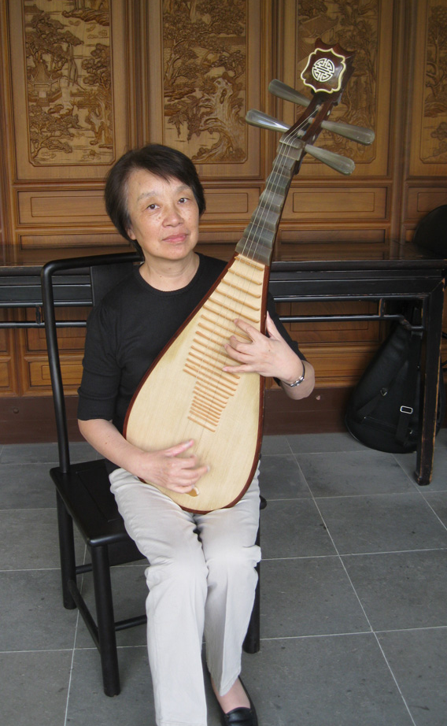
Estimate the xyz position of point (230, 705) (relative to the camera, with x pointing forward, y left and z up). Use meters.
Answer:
(1.59, -0.01, -0.75)

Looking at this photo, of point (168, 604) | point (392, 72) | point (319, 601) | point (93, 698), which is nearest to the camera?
point (168, 604)

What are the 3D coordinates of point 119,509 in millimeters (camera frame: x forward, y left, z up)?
(1624, 233, -326)

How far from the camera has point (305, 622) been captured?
6.47ft

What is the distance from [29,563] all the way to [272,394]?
1.36m

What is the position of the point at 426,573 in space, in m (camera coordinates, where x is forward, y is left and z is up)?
(2.19, -0.61, -0.64)

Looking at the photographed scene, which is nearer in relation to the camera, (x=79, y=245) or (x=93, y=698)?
(x=93, y=698)

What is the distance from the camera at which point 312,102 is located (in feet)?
4.91

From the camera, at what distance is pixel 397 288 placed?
8.53ft

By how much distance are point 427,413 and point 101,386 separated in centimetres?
149

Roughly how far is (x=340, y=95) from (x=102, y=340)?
735 millimetres

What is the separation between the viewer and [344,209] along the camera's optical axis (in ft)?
10.2

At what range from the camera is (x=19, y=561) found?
226 cm

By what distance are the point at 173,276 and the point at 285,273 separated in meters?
0.95

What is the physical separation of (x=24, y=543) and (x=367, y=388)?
1.50 metres

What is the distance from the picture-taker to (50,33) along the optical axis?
286 cm

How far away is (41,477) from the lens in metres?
2.83

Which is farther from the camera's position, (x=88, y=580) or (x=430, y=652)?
(x=88, y=580)

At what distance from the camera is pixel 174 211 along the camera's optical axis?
5.28 ft

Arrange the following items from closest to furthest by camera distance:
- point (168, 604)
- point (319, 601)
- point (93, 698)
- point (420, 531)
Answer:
point (168, 604), point (93, 698), point (319, 601), point (420, 531)

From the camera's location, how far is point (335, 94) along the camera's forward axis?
1496 millimetres

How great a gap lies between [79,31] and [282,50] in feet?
2.63

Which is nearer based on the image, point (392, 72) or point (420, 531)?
point (420, 531)
